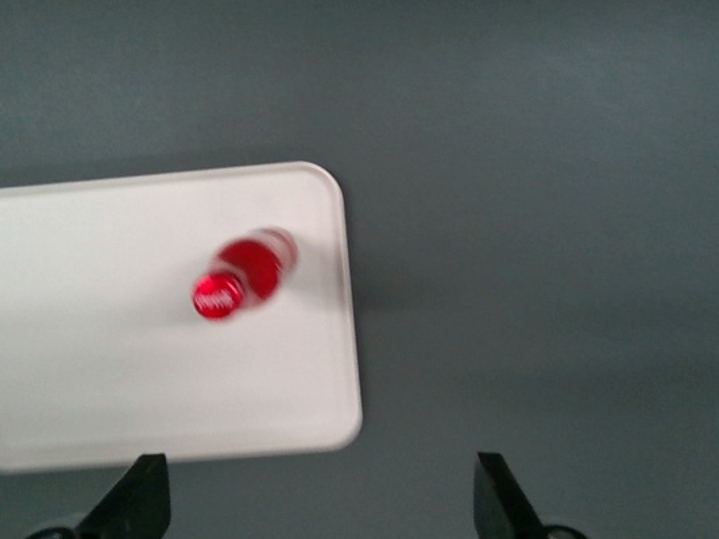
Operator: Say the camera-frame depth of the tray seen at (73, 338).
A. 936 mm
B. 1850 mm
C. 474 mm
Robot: C
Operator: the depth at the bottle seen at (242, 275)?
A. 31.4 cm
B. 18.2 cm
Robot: A
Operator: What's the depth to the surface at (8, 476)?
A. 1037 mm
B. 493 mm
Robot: B
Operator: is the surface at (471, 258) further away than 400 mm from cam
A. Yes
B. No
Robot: A
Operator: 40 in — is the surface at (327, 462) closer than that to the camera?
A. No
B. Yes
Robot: B
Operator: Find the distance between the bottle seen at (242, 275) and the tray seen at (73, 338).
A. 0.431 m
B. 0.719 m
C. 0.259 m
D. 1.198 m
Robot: C
